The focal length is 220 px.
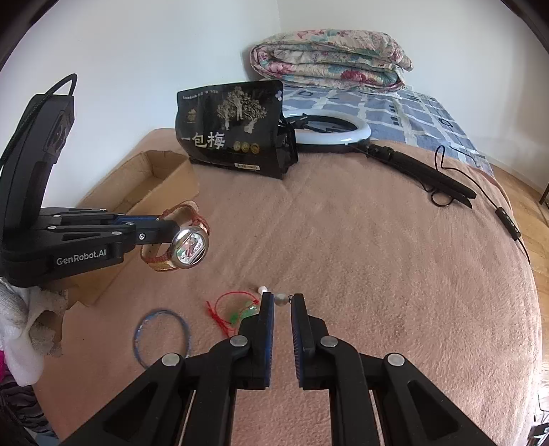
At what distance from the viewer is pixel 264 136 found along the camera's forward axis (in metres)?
0.301

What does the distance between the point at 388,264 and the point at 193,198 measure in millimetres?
289

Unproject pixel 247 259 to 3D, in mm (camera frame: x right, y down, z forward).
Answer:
(-30, 40, 236)

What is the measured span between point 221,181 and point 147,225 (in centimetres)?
21.7

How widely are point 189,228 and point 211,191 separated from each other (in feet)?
0.652

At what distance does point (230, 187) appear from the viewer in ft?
1.108

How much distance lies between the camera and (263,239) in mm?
254

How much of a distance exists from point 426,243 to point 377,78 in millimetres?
896

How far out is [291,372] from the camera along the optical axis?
14.9cm

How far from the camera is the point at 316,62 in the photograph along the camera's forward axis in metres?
0.803

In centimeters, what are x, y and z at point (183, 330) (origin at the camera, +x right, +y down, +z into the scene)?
(-9.0, 10.3, 18.3)

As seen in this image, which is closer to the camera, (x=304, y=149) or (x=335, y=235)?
(x=335, y=235)

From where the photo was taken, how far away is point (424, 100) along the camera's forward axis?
0.824 meters

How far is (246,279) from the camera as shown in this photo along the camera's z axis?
8.59 inches

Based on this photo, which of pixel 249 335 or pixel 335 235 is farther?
pixel 335 235

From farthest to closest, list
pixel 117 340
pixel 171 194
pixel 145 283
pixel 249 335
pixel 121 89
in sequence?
pixel 121 89 → pixel 171 194 → pixel 145 283 → pixel 117 340 → pixel 249 335

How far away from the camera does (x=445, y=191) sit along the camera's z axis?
0.275m

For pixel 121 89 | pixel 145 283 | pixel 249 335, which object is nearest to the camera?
pixel 249 335

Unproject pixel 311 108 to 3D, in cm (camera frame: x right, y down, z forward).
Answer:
(11.7, -37.2, 63.3)

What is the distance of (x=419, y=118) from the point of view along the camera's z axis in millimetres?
592

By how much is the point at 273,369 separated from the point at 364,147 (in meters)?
0.384

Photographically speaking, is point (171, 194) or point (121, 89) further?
point (121, 89)

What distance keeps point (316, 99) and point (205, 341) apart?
0.798 meters
